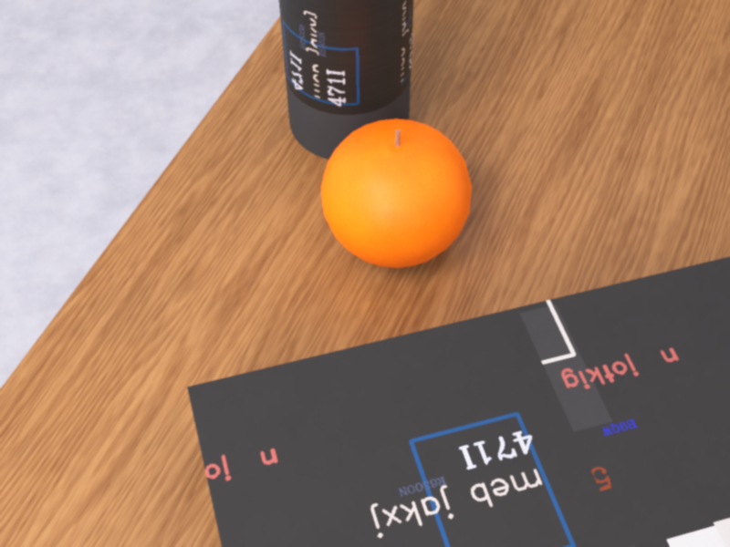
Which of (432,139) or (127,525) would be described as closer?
(127,525)

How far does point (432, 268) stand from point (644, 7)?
0.904 ft

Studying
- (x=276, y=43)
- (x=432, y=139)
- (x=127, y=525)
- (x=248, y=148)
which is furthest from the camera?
(x=276, y=43)

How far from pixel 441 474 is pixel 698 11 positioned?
0.431 meters

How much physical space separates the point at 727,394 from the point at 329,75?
274 mm

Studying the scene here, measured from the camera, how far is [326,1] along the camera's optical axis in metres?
0.573

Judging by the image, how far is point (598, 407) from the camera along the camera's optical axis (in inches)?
19.70

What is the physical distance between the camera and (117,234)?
24.99 inches

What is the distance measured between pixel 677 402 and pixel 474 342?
9.7cm

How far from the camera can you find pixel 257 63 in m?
0.724

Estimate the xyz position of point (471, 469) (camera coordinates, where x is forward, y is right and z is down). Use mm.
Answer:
(482, 47, 87)

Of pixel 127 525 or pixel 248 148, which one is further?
pixel 248 148

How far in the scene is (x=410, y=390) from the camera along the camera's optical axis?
507 millimetres

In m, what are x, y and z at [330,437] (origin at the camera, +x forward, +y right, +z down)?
(0.492, -0.015, 0.074)

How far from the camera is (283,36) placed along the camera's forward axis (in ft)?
2.050

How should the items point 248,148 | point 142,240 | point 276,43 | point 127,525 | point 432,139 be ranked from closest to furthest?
1. point 127,525
2. point 432,139
3. point 142,240
4. point 248,148
5. point 276,43

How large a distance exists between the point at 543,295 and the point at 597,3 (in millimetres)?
260

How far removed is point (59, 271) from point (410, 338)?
4.524 ft

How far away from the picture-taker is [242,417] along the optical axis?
0.499 m

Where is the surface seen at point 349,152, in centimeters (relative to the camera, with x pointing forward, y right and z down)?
(57.8, -0.8, -6.4)

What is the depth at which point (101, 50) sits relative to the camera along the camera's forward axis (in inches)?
83.83

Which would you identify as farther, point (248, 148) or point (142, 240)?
point (248, 148)

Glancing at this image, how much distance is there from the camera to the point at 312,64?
0.613 m
